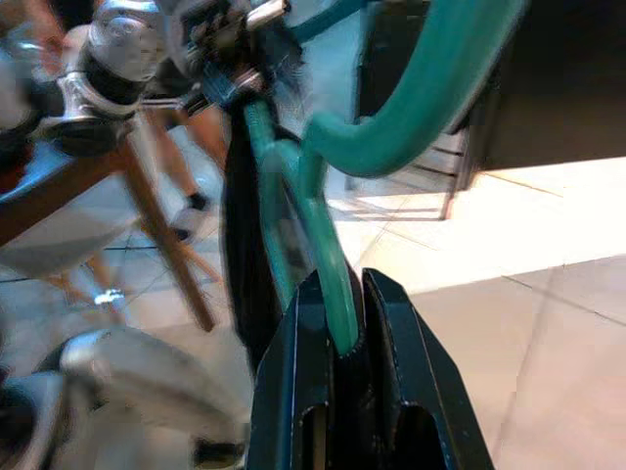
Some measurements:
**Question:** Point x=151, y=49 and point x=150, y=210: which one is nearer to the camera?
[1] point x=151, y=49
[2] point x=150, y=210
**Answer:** [1] point x=151, y=49

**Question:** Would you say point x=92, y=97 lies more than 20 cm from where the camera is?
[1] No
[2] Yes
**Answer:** [2] Yes

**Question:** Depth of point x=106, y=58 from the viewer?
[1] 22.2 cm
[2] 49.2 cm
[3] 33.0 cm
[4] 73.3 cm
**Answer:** [3] 33.0 cm

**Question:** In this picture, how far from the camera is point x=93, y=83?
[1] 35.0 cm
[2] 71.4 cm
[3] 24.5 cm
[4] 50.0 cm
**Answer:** [1] 35.0 cm

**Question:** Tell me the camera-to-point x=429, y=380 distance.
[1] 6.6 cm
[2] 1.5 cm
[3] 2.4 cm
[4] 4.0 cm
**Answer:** [1] 6.6 cm

